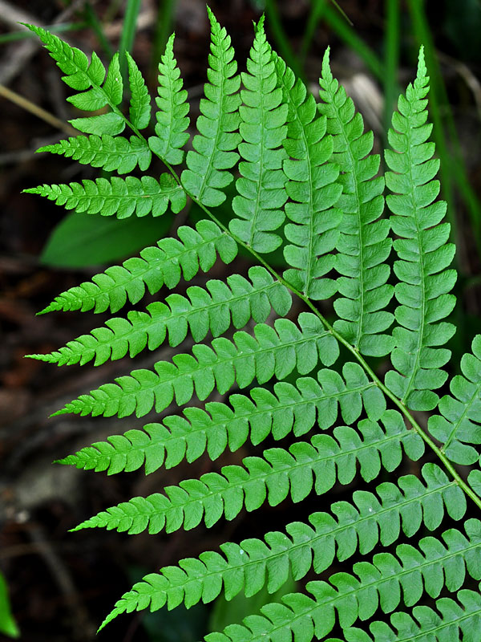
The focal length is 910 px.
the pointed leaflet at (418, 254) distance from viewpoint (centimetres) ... 22
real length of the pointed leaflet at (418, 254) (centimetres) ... 9
